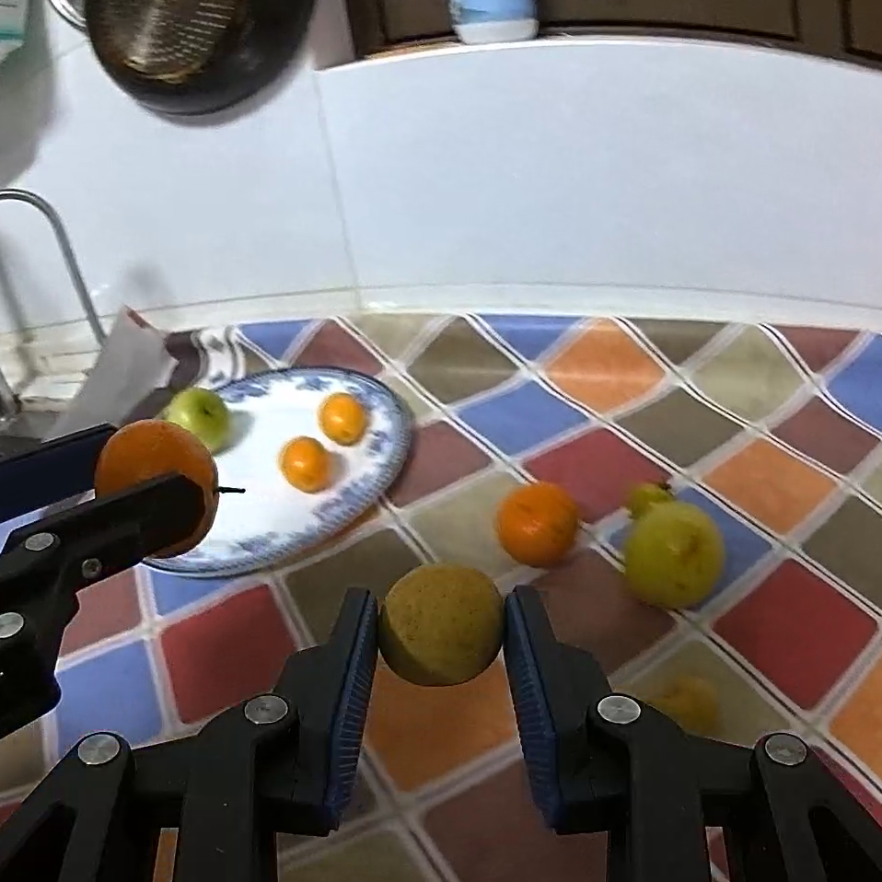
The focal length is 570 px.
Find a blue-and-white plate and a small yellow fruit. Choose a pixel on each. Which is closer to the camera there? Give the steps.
Blue-and-white plate: pixel (271, 524), depth ≈ 31.9 cm
Small yellow fruit: pixel (444, 611), depth ≈ 11.3 cm
Depths: 11.3 < 31.9
Closer: small yellow fruit
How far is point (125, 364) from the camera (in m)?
0.458
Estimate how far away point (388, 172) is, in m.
0.388
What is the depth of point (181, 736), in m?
0.217
